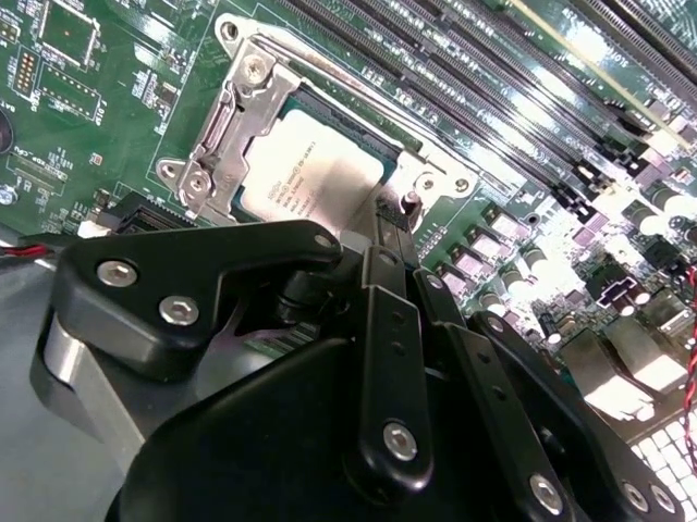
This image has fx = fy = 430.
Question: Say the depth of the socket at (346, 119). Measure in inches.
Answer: 5.7 inches

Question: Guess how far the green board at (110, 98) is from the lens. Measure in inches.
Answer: 5.9 inches

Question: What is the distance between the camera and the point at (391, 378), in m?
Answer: 0.076 meters

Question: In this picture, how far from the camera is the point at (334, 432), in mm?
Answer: 69 millimeters

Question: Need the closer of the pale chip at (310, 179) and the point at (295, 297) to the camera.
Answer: The point at (295, 297)

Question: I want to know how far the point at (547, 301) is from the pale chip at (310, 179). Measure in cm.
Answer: 11.3 centimeters

